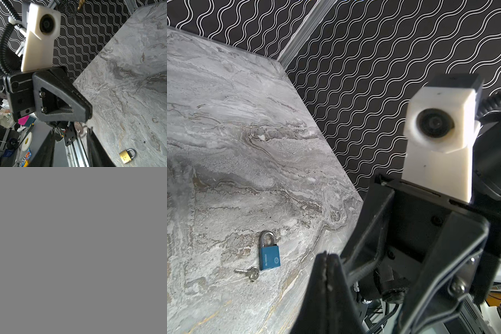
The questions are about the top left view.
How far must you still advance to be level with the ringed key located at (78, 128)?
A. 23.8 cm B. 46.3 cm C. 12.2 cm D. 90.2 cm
A
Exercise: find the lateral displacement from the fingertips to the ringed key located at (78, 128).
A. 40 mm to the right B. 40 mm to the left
A
